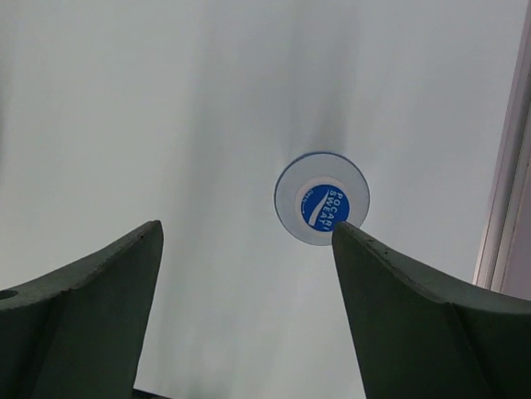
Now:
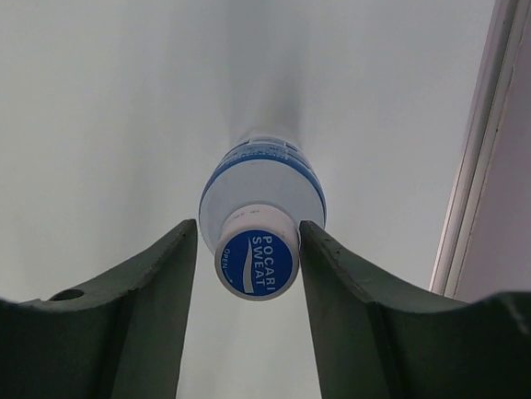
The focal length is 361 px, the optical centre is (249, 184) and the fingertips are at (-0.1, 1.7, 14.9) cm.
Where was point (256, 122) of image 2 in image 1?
[308, 148]
